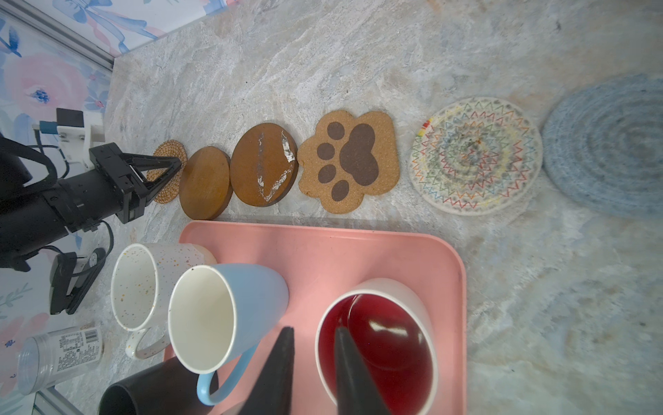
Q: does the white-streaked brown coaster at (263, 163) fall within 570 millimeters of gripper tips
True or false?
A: True
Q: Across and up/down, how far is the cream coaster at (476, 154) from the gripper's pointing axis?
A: 150 millimeters right and 31 millimeters up
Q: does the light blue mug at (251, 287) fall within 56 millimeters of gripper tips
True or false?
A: False
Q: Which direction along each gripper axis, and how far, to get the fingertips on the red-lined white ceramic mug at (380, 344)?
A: 61 millimeters right, 126 millimeters down and 86 millimeters forward
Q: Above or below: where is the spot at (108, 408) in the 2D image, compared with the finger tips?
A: Below
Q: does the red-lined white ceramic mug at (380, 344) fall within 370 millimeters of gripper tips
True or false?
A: True
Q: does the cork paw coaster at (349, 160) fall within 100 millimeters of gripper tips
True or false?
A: False
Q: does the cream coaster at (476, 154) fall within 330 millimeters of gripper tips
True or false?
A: True
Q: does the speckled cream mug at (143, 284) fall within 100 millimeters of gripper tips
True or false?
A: False
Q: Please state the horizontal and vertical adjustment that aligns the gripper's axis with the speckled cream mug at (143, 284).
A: 231 millimeters left and 133 millimeters down
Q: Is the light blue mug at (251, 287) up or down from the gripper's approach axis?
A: Down
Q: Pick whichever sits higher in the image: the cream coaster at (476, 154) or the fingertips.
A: The cream coaster at (476, 154)
